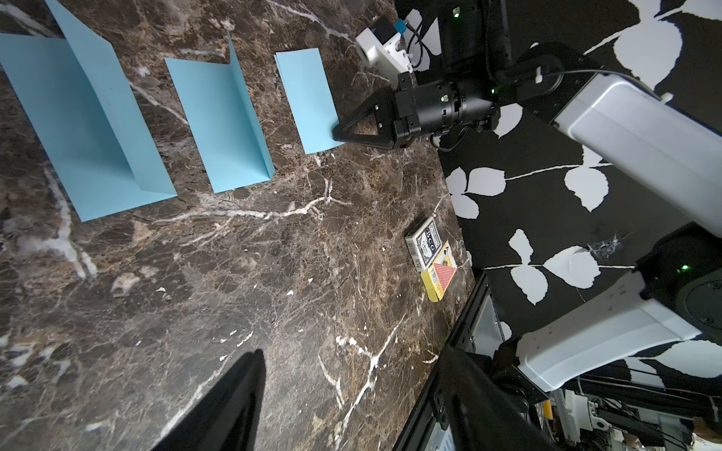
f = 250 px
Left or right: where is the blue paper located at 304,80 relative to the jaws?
Left
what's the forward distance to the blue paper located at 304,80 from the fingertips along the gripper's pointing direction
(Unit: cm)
Roughly 30.6 centimetres
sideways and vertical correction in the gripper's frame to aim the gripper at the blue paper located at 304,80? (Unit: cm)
Left by 6.4 centimetres; up by 9.0 centimetres
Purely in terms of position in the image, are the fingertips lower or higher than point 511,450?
Higher
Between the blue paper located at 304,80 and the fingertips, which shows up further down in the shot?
The fingertips
